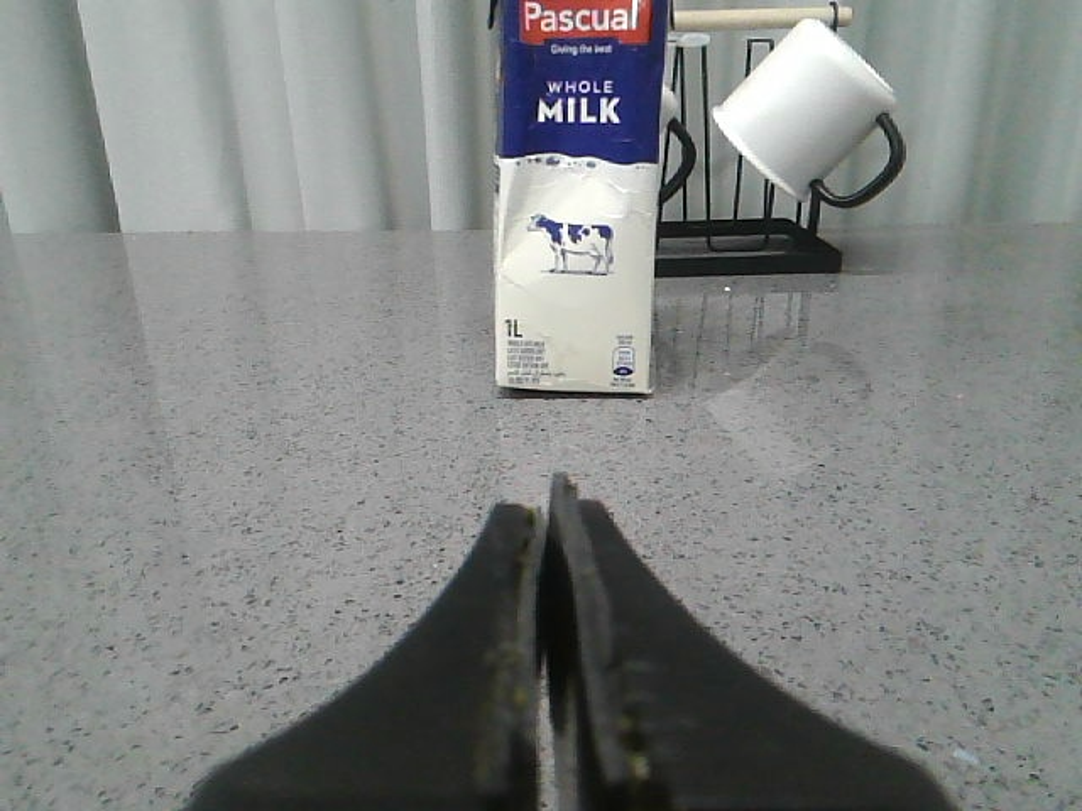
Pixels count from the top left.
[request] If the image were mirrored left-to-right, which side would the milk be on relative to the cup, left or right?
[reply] right
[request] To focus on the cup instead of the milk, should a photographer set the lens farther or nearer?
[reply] farther
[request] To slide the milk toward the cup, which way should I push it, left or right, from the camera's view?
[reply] right
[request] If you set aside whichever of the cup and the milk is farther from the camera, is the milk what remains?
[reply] yes
